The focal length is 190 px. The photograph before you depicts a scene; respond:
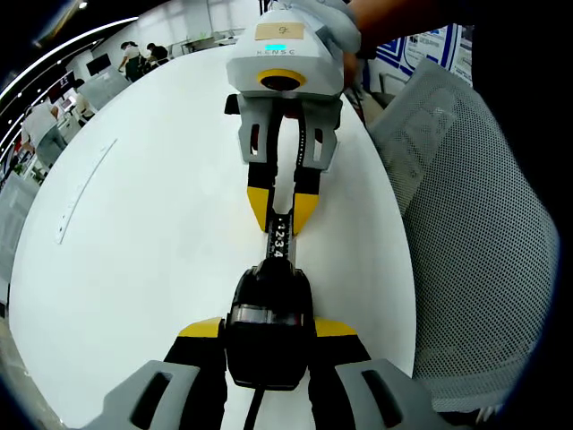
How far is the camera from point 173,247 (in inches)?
7.54

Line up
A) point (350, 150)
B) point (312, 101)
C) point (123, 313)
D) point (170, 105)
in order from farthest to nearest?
point (170, 105)
point (350, 150)
point (123, 313)
point (312, 101)

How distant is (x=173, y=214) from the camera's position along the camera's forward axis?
0.212m

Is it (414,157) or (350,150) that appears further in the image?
(350,150)

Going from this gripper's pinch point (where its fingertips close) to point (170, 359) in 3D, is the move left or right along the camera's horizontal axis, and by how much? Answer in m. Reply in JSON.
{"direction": "left", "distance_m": 0.049}

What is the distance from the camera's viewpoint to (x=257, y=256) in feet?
0.609

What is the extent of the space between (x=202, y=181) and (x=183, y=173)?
0.137 ft

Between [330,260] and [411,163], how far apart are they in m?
0.185

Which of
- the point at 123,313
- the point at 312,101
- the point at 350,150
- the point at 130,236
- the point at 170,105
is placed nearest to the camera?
the point at 312,101

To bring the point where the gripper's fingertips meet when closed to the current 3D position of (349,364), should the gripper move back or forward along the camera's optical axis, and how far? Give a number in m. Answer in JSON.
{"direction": "back", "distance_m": 0.058}

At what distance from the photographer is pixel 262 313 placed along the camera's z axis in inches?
3.34

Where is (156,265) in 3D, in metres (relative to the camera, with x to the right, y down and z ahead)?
(-0.135, 0.044, 0.182)

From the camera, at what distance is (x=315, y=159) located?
15.4cm

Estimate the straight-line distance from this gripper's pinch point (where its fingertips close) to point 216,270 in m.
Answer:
0.091

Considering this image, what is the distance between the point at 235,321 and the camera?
0.083 metres

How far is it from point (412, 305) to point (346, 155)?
21.8 centimetres

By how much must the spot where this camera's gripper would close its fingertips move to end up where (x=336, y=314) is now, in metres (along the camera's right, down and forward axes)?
(0.053, 0.023, 0.042)

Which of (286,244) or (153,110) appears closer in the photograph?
(286,244)

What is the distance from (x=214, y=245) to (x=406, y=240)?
23.4cm

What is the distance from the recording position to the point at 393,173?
0.238 m

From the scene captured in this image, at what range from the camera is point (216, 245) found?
0.631ft

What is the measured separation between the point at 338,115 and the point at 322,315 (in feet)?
0.572

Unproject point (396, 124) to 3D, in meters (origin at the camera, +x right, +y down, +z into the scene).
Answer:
(0.198, -0.169, 0.233)

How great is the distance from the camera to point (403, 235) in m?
0.191

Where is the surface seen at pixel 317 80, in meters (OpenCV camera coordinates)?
(0.023, -0.081, 0.081)

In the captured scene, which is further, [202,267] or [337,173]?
[337,173]

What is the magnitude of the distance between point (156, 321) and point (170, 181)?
187 mm
